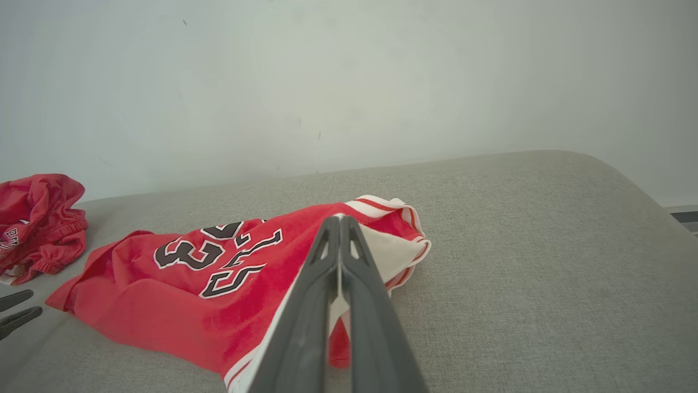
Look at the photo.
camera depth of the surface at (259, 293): 20.0 cm
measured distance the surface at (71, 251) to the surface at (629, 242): 64.7 cm
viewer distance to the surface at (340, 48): 45.2 cm
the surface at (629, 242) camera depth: 24.3 cm
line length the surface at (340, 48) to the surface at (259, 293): 41.2 cm
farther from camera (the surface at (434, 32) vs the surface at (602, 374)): The surface at (434, 32)
